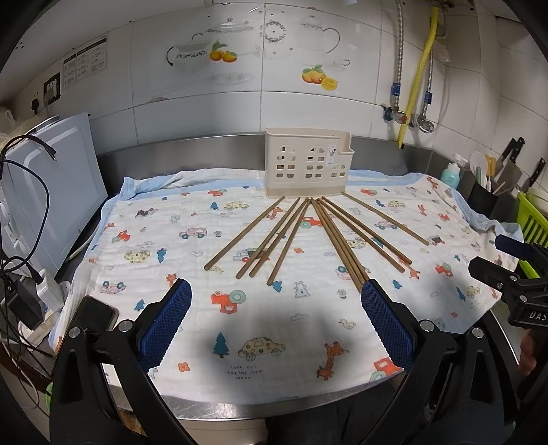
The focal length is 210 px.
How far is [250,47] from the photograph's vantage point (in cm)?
36.8

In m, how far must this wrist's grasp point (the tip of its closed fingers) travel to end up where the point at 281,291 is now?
0.152

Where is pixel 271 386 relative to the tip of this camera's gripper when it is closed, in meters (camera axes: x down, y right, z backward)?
(0.134, -0.005, -0.037)

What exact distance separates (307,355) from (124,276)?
0.286 m

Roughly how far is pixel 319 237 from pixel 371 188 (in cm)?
27.4

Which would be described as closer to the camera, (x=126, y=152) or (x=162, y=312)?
(x=162, y=312)

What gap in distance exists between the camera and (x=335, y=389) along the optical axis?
0.534ft

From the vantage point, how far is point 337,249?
1.095 feet

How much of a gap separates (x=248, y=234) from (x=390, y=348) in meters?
0.308

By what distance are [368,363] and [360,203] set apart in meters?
0.351

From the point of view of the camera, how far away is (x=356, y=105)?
50.2 cm

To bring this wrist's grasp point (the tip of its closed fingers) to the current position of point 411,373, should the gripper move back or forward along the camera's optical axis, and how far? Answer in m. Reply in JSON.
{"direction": "back", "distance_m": 0.089}

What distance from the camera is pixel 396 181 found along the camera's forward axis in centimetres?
58.2

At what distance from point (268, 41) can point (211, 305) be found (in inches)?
21.72

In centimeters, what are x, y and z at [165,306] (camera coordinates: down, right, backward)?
(3.8, -4.9, -7.9)

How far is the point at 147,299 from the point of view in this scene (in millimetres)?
236

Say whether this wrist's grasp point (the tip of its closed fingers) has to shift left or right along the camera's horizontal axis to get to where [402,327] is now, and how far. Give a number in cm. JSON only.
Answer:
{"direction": "right", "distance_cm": 5.0}

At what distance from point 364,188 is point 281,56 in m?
0.403

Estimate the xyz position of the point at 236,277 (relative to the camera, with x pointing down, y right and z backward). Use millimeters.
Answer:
(77, -55, -282)

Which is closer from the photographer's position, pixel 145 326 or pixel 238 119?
pixel 145 326

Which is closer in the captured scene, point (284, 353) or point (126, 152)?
point (284, 353)

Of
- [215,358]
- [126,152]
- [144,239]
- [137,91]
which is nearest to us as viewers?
[215,358]

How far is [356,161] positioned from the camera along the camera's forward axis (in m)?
0.580

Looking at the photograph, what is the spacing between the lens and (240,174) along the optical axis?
0.514 m

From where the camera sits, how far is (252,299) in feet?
0.843

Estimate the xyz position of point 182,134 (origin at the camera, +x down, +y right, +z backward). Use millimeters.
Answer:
(-221, -239, -466)

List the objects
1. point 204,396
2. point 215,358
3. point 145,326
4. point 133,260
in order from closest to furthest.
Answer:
point 145,326 < point 204,396 < point 215,358 < point 133,260
